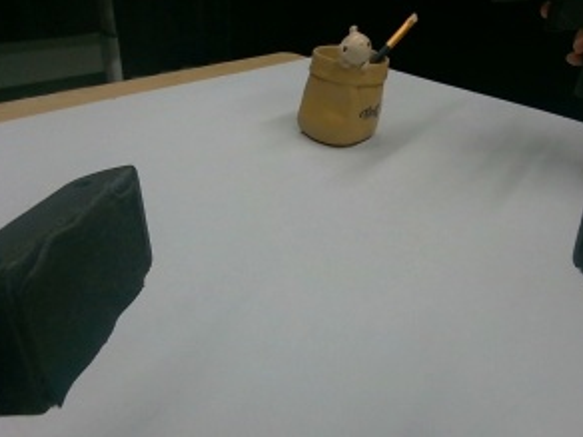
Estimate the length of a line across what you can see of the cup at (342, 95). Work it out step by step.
Real size: about 7.3 cm
Edges: (331, 145), (350, 65)
Size in the image = sqrt((350 - 331)^2 + (145 - 65)^2) = 82 px
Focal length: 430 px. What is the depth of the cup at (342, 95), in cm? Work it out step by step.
Distance = focal length * real size / size in the image = 430 * 7.3 / 82 = 38.3 cm
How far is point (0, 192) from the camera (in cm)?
28.2
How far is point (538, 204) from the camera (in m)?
0.361
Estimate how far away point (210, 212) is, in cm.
29.2
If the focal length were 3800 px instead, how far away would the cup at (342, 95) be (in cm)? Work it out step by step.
Distance = focal length * real size / size in the image = 3800 * 7.3 / 82 = 338.3 cm
